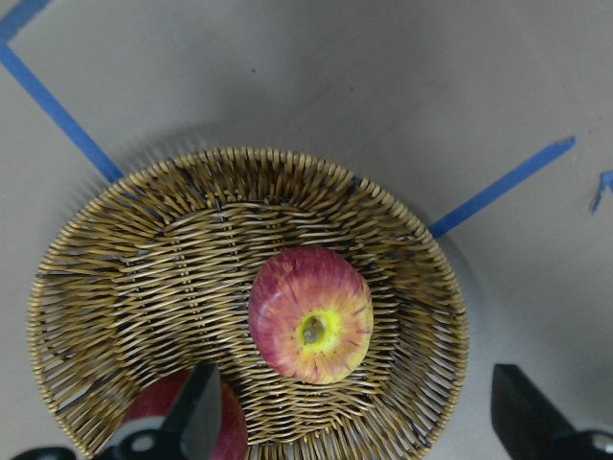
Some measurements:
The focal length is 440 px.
point 101,437 depth value (millimeters):
256
d(point 371,52, point 56,128) (millimeters):
172
3D distance between point 101,437 and point 141,203 (millimeters):
141
